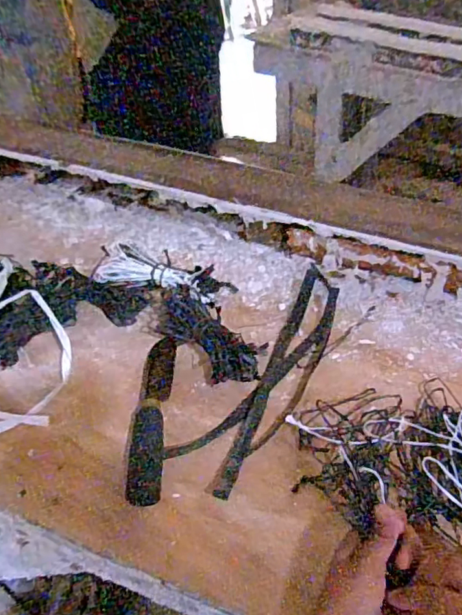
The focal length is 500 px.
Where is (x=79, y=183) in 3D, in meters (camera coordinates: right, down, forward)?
(-0.226, -0.185, 0.863)

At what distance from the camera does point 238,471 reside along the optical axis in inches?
17.40

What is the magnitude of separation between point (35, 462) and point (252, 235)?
1.339 feet

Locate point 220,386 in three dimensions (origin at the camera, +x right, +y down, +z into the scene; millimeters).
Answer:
(-8, 86, 525)

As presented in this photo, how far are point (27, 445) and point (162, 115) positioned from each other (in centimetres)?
105.4

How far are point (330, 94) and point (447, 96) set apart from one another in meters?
0.315

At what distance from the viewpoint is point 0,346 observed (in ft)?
1.813

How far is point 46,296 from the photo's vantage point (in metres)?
0.595

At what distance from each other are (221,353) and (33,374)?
0.636 ft

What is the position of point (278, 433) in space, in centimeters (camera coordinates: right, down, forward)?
(4.8, 12.4, 47.3)

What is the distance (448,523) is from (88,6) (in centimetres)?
128.8

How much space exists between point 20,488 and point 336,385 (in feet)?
1.008

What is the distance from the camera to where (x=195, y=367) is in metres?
0.547

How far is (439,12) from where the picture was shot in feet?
6.605

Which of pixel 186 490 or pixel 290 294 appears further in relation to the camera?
pixel 290 294

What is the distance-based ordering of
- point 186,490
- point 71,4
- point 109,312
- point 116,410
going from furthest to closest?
point 71,4 → point 109,312 → point 116,410 → point 186,490

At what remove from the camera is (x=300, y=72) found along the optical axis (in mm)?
1482

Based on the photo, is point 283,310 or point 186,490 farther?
point 283,310

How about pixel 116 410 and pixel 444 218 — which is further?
pixel 444 218

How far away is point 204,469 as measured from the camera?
44.8cm

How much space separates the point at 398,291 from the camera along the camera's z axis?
24.87 inches

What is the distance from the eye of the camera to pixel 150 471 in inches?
17.37

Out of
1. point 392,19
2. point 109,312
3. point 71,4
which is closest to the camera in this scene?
point 109,312
